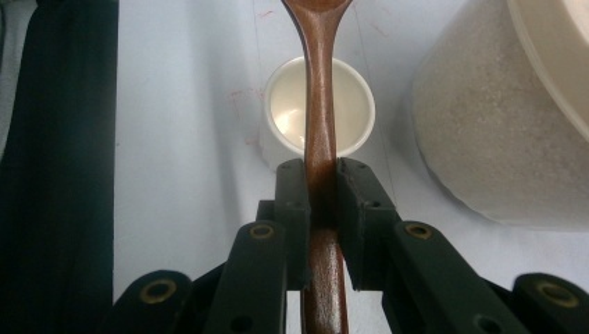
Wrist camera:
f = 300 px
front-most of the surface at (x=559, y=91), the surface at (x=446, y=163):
The surface at (x=559, y=91)
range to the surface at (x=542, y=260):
235 mm
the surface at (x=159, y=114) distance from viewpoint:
222 mm
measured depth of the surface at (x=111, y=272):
193 mm
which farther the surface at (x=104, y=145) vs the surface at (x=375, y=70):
The surface at (x=375, y=70)
